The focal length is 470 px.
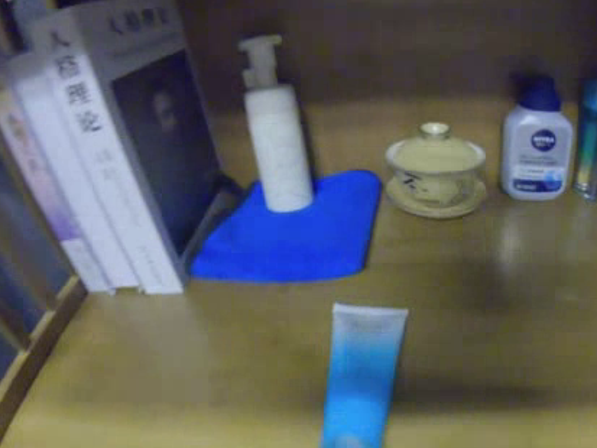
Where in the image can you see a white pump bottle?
[278,126]

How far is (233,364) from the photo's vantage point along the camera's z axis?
27.3 cm

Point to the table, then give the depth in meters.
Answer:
(576, 379), 0.216 meters

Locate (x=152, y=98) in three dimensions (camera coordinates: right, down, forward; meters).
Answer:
(-0.108, -0.113, 0.329)

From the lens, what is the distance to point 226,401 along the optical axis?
24.8 cm

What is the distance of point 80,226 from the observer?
1.090ft

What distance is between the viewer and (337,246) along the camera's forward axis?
0.352 m

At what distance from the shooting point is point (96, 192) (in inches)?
12.25

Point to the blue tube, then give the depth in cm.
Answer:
[363,383], 22.2 cm

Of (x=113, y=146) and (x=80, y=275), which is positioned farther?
(x=80, y=275)

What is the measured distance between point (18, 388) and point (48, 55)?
26.0 centimetres

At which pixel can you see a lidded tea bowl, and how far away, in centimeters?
[437, 169], 36.0 centimeters

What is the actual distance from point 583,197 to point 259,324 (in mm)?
332

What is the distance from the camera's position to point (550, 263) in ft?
1.019

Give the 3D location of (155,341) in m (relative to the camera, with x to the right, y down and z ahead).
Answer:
(-0.101, 0.091, 0.306)

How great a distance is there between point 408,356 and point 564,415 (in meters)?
0.100

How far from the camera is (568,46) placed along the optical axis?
33.1 centimetres

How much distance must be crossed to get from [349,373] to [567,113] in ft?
1.113

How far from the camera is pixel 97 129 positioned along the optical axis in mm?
278

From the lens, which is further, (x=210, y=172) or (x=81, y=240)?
(x=210, y=172)

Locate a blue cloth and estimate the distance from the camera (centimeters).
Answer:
(294, 227), 38.2 centimeters

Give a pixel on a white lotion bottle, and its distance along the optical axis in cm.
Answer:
(538, 145), 36.3 cm
